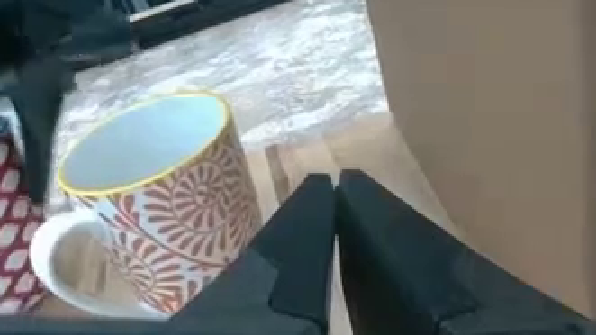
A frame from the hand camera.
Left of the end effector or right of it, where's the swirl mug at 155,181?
left
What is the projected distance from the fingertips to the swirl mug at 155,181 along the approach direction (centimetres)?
12.1 centimetres
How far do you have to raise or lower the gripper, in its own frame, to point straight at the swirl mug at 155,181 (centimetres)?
down 6.3 centimetres
